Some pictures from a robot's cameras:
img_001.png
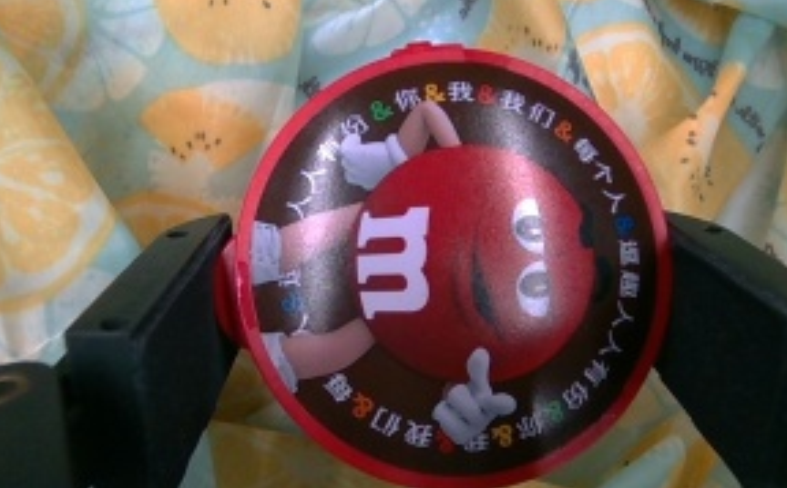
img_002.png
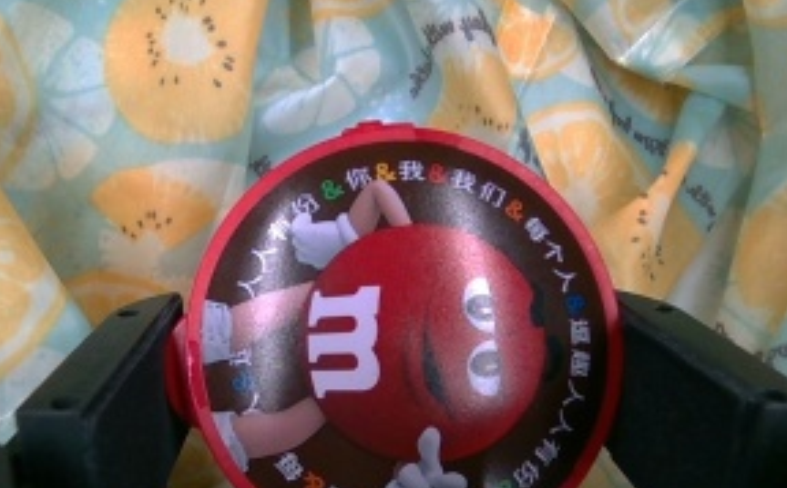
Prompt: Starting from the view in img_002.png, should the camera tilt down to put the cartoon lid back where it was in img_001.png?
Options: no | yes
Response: yes

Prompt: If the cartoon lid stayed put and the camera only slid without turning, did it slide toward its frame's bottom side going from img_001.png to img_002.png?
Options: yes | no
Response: no

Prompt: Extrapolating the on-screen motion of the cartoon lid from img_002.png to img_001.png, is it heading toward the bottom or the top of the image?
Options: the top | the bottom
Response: the top

